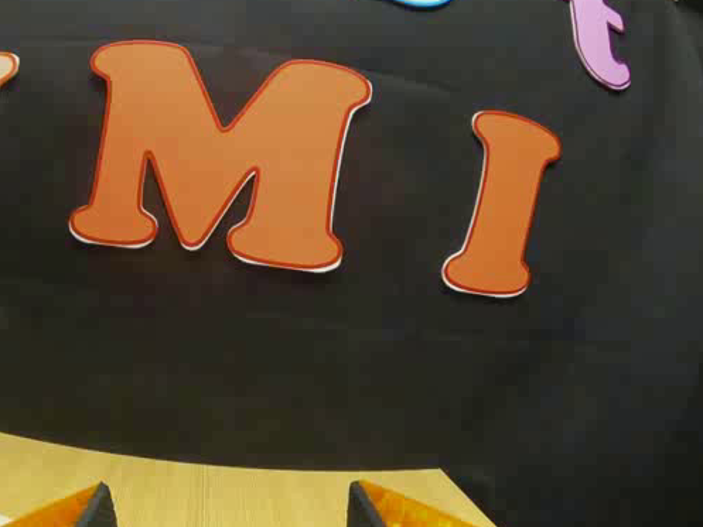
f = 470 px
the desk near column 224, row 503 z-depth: 0.548 metres
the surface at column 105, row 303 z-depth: 0.565 metres
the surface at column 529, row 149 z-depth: 0.716 metres
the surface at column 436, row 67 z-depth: 0.647 metres
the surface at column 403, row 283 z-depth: 0.693 metres
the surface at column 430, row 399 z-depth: 0.754 metres
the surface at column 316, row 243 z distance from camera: 0.637 metres
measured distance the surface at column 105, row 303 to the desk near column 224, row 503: 0.377 metres
